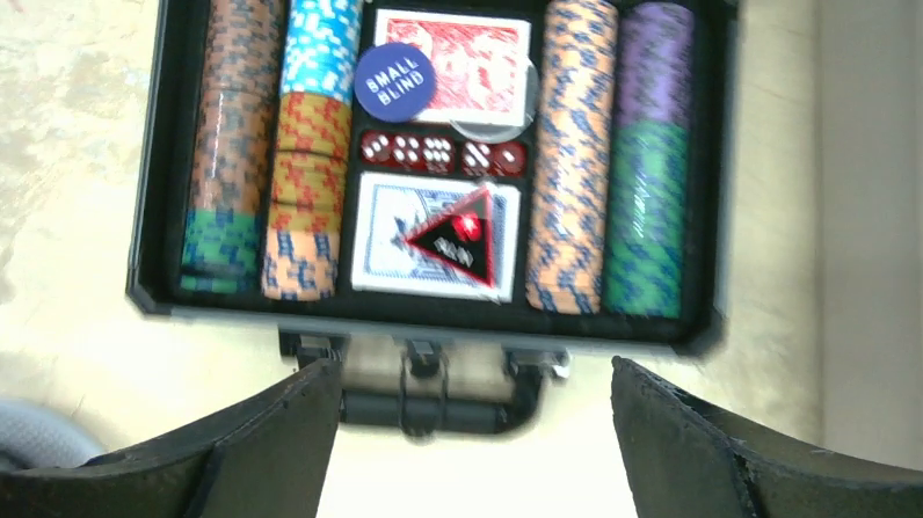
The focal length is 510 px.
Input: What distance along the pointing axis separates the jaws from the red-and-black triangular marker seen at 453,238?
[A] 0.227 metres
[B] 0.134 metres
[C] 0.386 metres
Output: B
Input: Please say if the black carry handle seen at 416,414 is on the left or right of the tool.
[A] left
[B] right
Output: A
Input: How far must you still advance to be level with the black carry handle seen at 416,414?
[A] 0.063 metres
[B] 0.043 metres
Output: A
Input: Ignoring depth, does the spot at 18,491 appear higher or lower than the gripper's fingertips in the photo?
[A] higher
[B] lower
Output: B
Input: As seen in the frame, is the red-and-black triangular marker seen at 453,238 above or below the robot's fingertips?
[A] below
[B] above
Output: B
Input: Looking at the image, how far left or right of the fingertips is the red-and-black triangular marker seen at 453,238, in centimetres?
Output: Left 1.4 centimetres
